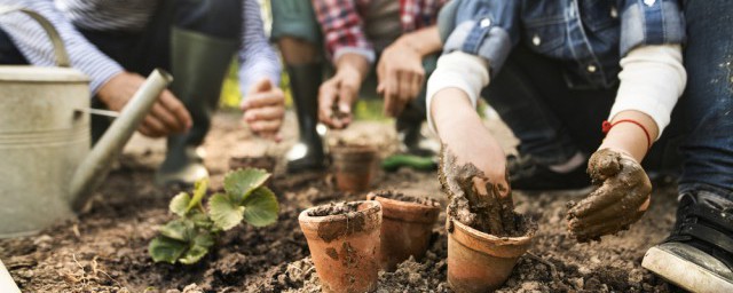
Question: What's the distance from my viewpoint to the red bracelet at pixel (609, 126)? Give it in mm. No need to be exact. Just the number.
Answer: 896

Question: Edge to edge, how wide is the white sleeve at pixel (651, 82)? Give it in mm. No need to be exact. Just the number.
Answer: 81

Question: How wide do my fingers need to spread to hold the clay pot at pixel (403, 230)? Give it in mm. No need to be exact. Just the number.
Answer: 82

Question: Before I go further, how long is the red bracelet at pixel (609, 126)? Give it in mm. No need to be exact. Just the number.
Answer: 54

